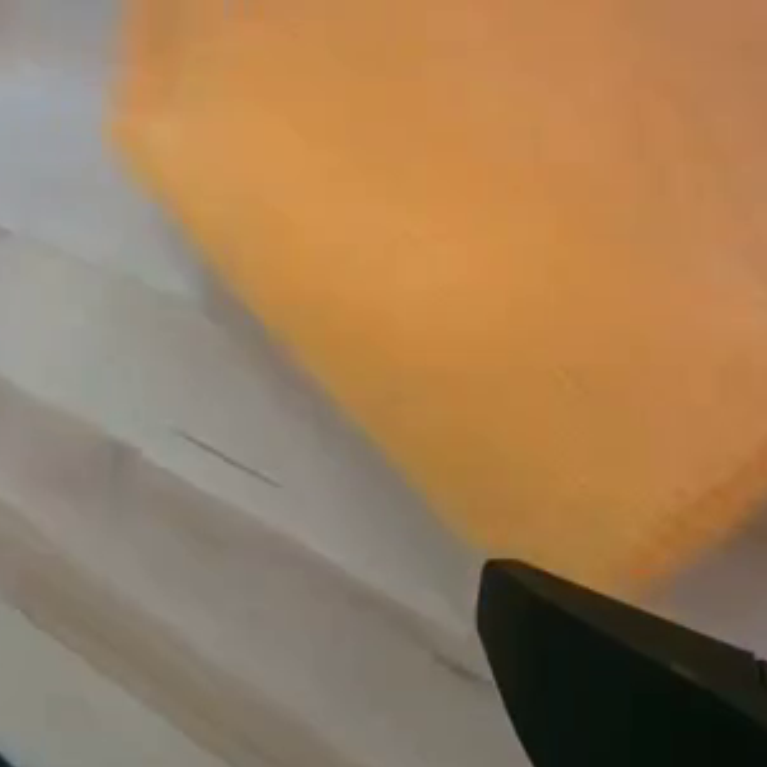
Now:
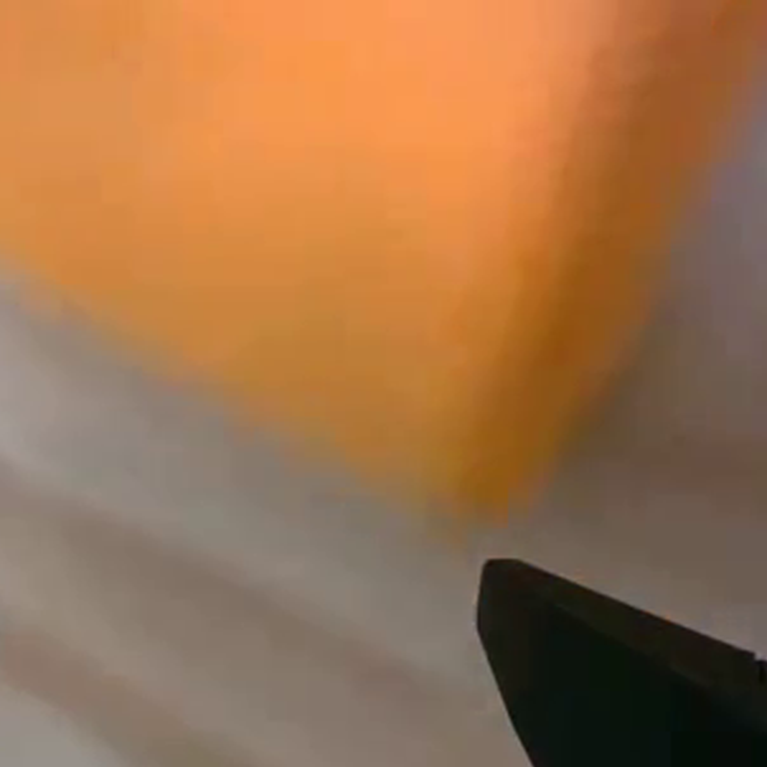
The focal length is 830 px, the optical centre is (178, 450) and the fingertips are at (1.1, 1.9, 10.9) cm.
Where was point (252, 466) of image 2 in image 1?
[383, 486]
